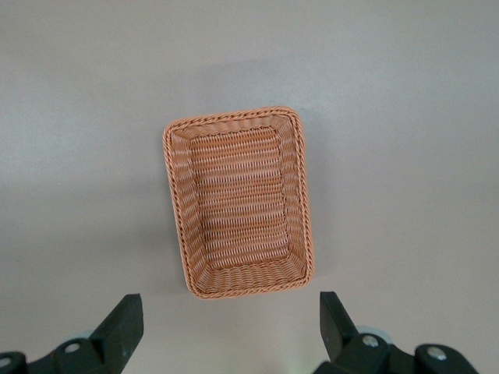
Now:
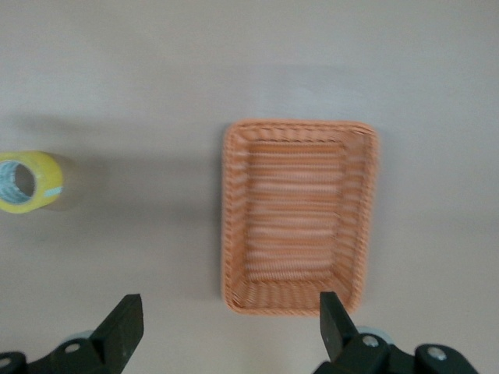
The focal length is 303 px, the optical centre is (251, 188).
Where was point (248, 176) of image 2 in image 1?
[193, 172]
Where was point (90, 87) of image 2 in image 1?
[37, 112]
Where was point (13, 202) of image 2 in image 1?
out of view
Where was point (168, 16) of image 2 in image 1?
[97, 37]
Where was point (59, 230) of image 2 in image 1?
[31, 248]
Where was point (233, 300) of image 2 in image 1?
[197, 288]
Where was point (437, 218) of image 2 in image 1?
[376, 184]
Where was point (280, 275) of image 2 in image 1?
[241, 259]
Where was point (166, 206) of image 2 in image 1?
[125, 211]
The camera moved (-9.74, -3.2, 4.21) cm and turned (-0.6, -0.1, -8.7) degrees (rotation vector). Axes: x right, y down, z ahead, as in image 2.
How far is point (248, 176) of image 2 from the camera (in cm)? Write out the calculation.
Match in image 1: (193, 172)
Lens distortion: small
Without the rotation = (193, 172) rotated by (0.6, 0.1, 8.7) degrees = (197, 160)
Disparity in x = 197 − 248 = -51 px
Pixels from centre = 197 − 251 = -54 px
Depth = (focal length × move right − pixels from centre × move ahead) ÷ disparity = (303 × (-9.74) − (-54) × 4.21) ÷ (-51) = (-2951.22 − (-227.34)) ÷ (-51) = -2723.88 ÷ (-51) = 53.4 cm
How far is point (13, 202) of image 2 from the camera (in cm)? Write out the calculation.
Match in image 1: out of view, so can't triangulate
Depth by eye ≈ 52.7 cm
